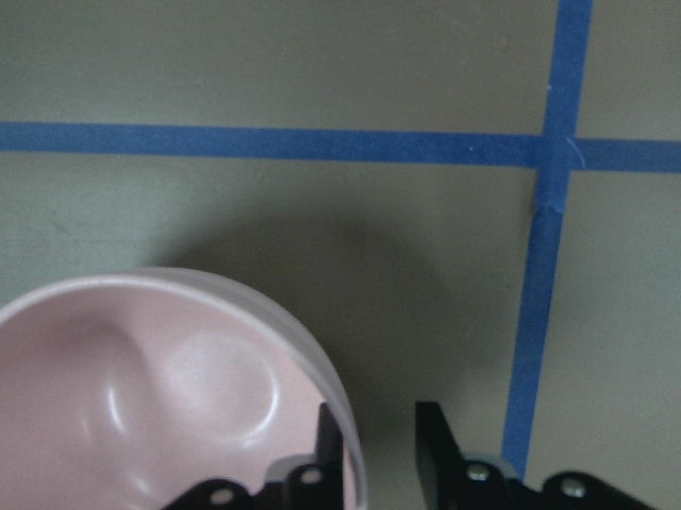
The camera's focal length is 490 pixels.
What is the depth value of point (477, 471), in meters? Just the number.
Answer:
0.109
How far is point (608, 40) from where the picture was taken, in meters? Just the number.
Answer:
0.148
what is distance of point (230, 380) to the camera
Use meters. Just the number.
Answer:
0.179
